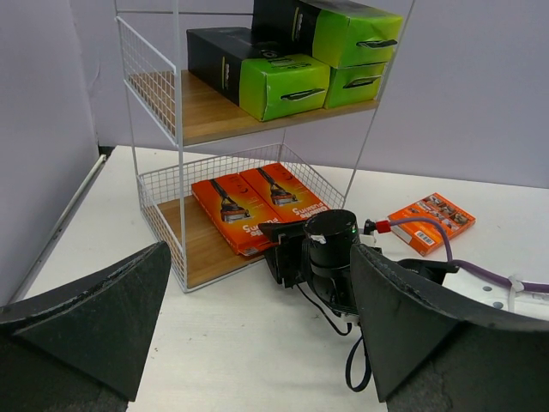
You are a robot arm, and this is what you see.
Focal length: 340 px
farther from camera: the point at (x=261, y=302) or the point at (x=466, y=394)?
The point at (x=261, y=302).
farther from camera: the point at (x=208, y=348) or the point at (x=33, y=339)?
The point at (x=208, y=348).
farther from camera: the point at (x=409, y=120) or the point at (x=319, y=118)?
The point at (x=409, y=120).
From this vantage point, how far off is the point at (x=336, y=172)? (Unit: cm)
78.8 cm.
How distant is the point at (x=261, y=302) from the point at (x=208, y=348)? (Unit: cm)
10.1 cm.
How far apart are the point at (x=466, y=394) and the point at (x=319, y=118) in real space, point to point? (Unit: cm)
39.4 cm.
The point at (x=336, y=172) from the point at (x=33, y=339), distance? (Unit: cm)
75.8 cm.
